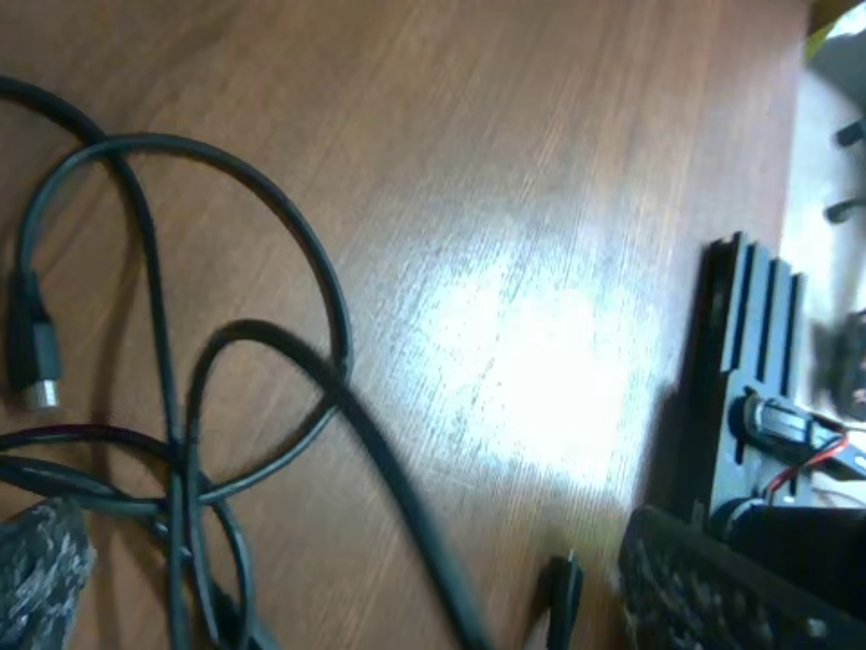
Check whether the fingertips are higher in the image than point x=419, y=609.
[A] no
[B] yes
B
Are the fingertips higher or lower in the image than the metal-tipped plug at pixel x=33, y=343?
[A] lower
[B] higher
A
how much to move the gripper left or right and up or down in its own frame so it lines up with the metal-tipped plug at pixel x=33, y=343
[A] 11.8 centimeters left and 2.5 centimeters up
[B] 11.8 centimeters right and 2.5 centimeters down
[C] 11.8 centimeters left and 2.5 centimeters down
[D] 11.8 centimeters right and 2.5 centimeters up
C
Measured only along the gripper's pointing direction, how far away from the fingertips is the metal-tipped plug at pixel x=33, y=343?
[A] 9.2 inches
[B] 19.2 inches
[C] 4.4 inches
C
